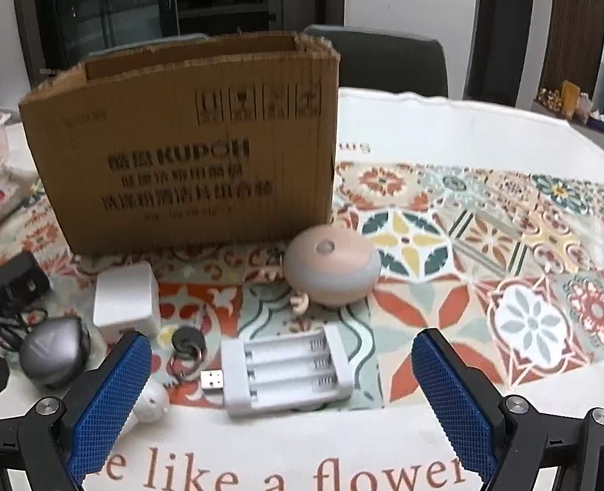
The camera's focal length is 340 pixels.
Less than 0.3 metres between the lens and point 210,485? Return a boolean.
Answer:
true
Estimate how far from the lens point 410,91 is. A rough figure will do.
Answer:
0.74 metres, roughly.
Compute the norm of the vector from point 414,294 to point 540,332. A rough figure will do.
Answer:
Looks like 0.11 metres.
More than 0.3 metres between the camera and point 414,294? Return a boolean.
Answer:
false
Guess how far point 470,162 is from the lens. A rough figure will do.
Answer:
I'd estimate 0.41 metres.
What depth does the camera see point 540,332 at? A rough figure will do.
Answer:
0.22 metres, roughly.
